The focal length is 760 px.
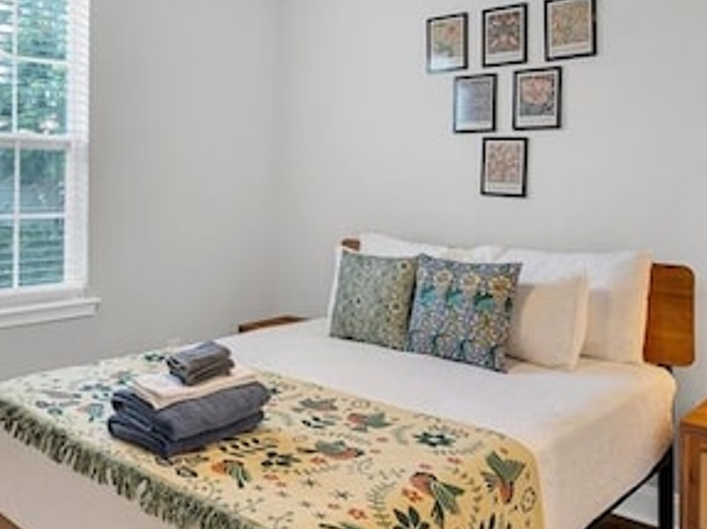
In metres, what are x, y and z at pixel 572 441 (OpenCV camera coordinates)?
(0.62, 0.50, 2.32)

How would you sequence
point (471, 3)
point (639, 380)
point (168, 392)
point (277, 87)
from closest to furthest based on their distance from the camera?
1. point (168, 392)
2. point (639, 380)
3. point (471, 3)
4. point (277, 87)

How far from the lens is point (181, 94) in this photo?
3871 millimetres

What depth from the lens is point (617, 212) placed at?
3238 mm

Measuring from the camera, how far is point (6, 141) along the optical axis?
316cm

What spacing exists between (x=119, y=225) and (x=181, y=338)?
0.73 metres

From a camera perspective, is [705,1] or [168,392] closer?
[168,392]

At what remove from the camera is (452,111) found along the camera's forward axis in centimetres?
367

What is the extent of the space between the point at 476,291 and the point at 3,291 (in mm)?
2023

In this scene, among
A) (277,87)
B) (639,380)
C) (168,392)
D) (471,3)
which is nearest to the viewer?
(168,392)

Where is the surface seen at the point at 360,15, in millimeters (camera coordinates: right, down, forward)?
(33, -1341, 3986)

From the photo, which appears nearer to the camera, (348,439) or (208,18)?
(348,439)

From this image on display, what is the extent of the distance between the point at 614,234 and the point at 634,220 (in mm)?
100

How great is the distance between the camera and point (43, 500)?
208 centimetres

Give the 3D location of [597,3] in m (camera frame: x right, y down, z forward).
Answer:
(1.01, -1.10, 3.19)

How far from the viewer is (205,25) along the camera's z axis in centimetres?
395

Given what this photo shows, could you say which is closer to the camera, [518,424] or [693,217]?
[518,424]

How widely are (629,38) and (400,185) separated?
1285 mm

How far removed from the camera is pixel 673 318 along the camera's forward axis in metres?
3.04

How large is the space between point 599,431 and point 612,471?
0.17 metres

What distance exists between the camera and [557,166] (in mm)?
3373

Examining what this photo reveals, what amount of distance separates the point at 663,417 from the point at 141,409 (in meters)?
1.93

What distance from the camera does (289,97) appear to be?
4.36 meters
